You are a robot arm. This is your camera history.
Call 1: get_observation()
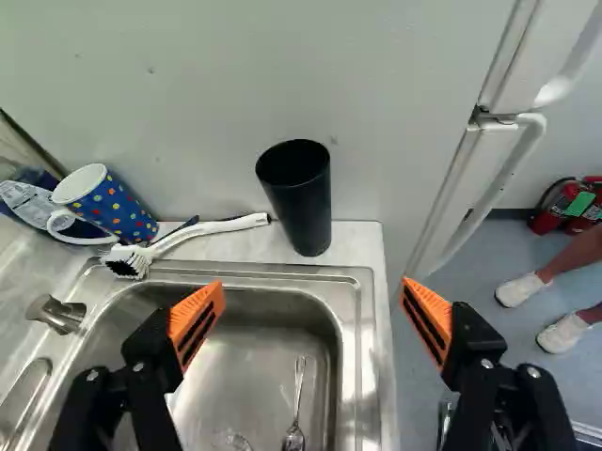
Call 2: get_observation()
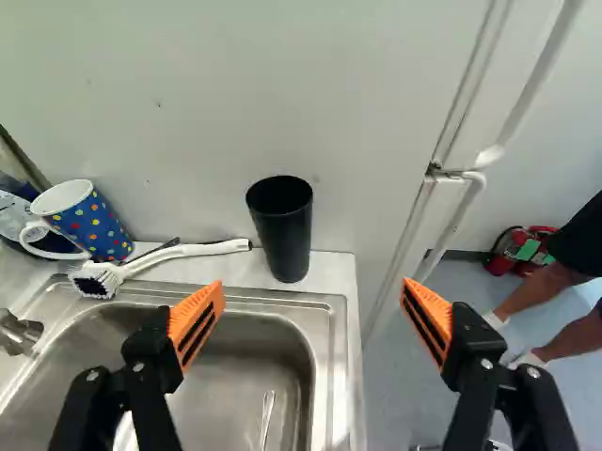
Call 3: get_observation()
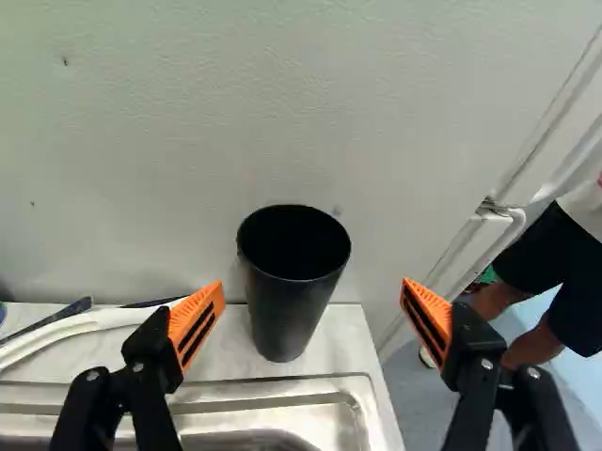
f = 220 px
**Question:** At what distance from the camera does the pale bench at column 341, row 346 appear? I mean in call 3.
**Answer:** 28.7 centimeters.

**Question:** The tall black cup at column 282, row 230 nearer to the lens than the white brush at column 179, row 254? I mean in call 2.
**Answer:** Yes.

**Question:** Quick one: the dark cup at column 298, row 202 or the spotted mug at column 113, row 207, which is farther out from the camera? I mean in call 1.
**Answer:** The spotted mug.

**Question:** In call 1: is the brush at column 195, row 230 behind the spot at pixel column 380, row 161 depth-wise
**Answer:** Yes.

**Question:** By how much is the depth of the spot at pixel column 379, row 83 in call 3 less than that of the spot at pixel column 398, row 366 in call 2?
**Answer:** 91.5 centimeters.

